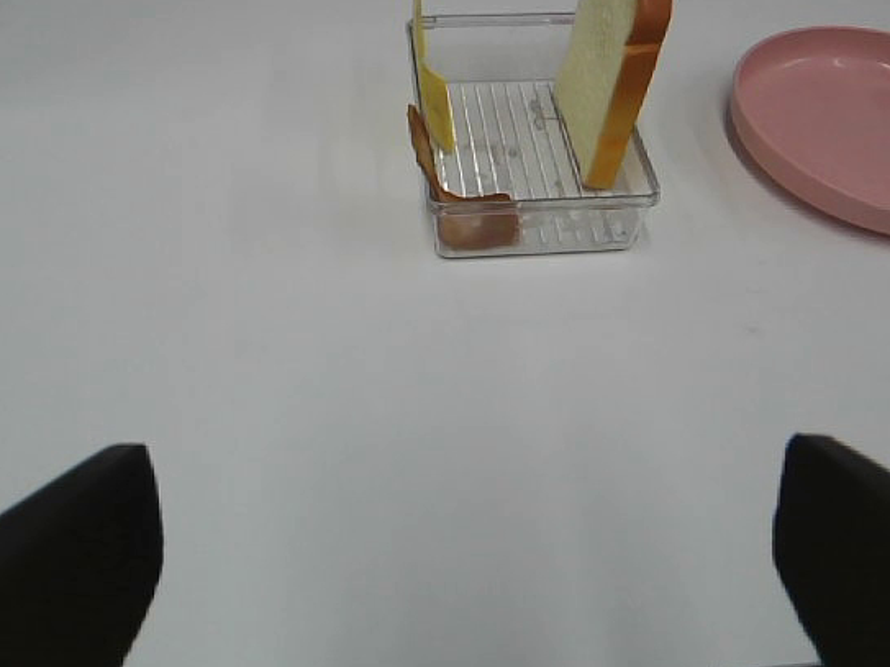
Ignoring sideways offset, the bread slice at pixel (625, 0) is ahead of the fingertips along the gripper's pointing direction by 38 cm.
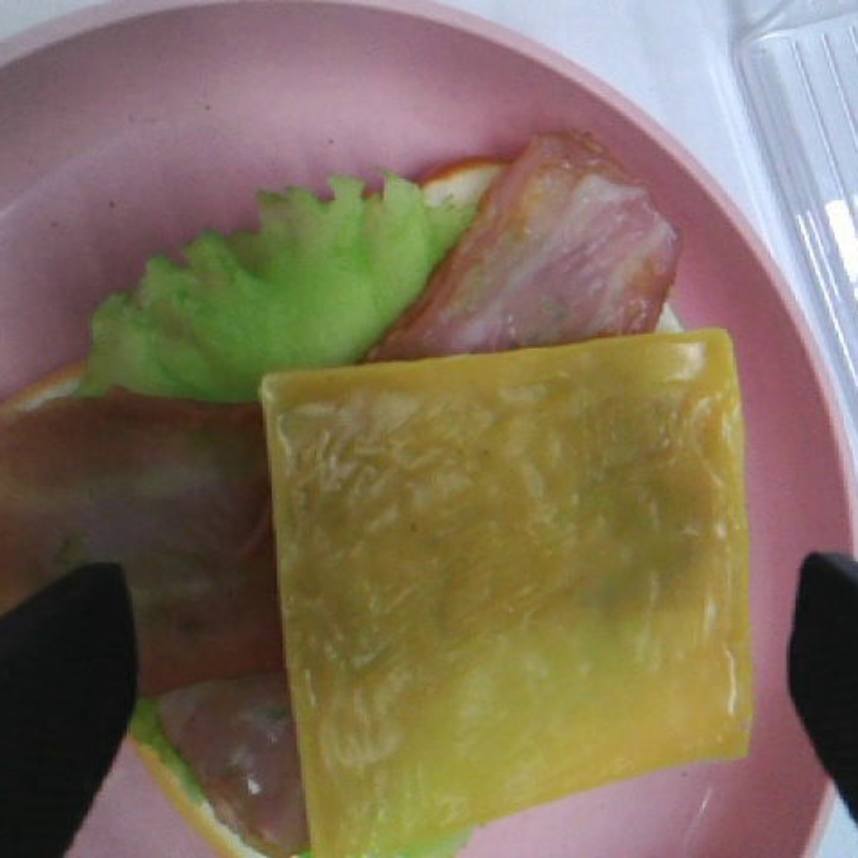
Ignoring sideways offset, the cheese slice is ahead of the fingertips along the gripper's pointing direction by 3 cm.
